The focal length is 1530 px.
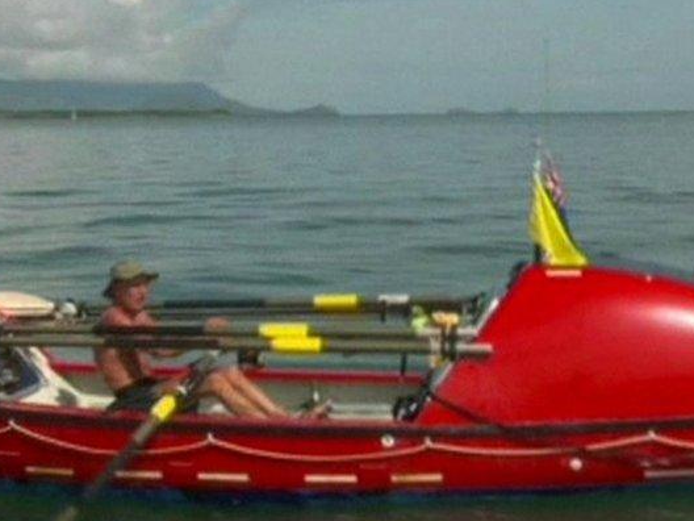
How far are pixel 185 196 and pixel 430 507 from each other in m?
31.3

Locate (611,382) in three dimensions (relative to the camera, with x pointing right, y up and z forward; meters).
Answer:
(1.65, -0.76, 9.54)

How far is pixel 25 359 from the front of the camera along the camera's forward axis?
11.8m

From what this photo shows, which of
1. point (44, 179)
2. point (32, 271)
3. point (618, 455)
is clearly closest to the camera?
point (618, 455)

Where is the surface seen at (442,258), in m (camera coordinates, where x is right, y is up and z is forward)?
(1.54, 0.03, 24.78)

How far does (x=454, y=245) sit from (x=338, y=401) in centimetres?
1485

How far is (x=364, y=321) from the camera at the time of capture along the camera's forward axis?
12.7 meters

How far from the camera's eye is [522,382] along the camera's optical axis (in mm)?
9653

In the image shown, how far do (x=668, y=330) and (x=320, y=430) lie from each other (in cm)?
227

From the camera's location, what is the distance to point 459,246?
26.3 m

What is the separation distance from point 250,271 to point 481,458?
13654 mm

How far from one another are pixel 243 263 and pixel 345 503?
14.3 meters

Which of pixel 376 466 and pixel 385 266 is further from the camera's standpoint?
pixel 385 266

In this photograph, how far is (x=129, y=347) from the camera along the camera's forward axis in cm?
1037

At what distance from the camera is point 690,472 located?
976 cm

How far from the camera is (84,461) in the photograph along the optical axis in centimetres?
1016

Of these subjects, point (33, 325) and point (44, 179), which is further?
point (44, 179)

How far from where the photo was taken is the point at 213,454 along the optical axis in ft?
32.9

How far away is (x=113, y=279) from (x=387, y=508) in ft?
8.13

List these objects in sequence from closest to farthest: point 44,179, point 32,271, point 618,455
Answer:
point 618,455 < point 32,271 < point 44,179

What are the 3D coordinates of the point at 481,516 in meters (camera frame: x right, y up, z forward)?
(0.89, -1.68, 10.05)

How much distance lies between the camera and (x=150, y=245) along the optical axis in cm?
2732
